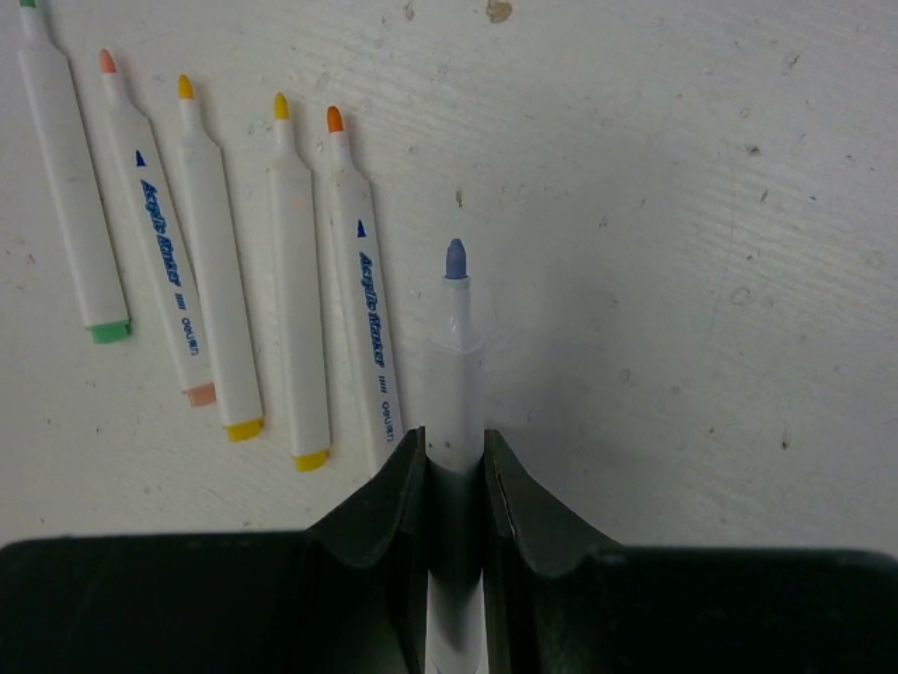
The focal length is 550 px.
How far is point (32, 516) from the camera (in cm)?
22.7
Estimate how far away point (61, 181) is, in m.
0.174
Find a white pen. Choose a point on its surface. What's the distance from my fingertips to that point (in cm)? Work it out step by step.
Where the fingertips would meet: pixel (455, 412), depth ≈ 14.9 cm
White pen: pixel (298, 298), depth ≈ 16.4 cm
Forward = object depth − fingertip depth = 16.4 − 14.9 = 1.5 cm
Right of the fingertips ≈ -4.7 cm
Down from the fingertips ≈ -3.2 cm
Distance = √(forward² + right² + down²) = √(1.5² + (-4.7)² + (-3.2)²) = 5.9 cm
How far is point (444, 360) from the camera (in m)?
0.118
